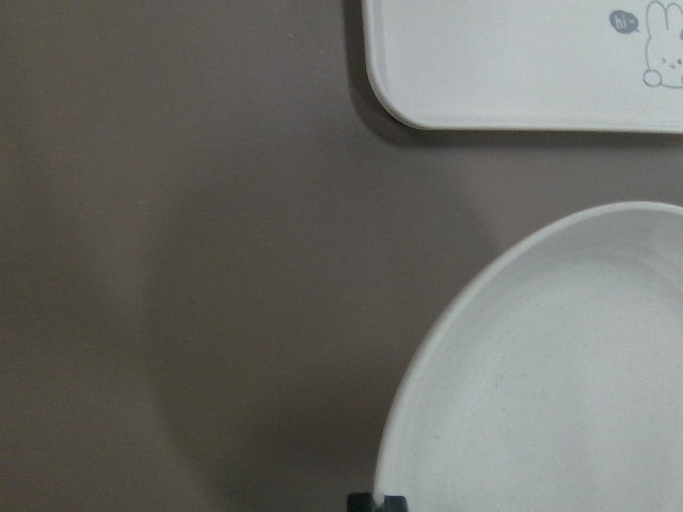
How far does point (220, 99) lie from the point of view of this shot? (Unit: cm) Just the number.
23.8
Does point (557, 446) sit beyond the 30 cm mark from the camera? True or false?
False.
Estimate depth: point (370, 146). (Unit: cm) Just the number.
26.7
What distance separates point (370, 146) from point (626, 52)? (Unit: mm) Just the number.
212
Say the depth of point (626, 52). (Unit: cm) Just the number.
34.0
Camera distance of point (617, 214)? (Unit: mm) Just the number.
192
